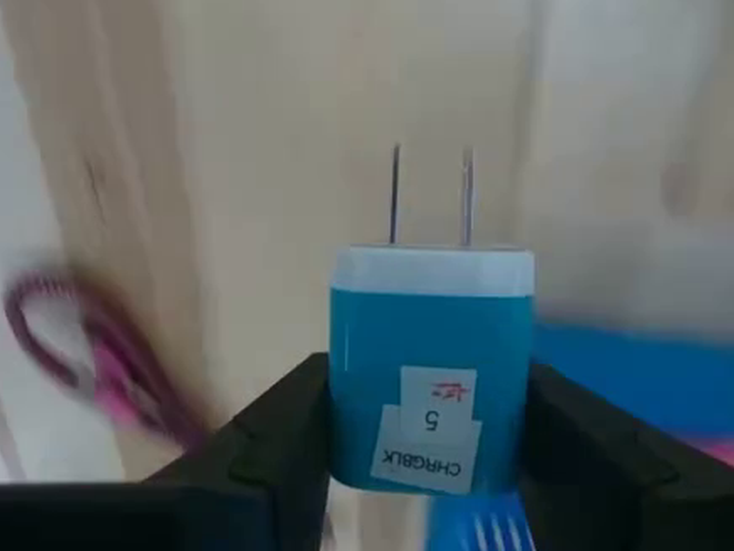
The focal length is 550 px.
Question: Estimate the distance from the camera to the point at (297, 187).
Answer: 6.2 inches

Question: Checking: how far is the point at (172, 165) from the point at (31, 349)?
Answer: 3.3 inches

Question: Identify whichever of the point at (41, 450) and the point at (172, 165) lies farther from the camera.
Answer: The point at (41, 450)

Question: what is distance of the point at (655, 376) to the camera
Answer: 6.8 inches

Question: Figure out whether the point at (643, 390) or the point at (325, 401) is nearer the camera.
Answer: The point at (325, 401)

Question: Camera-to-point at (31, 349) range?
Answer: 7.1 inches

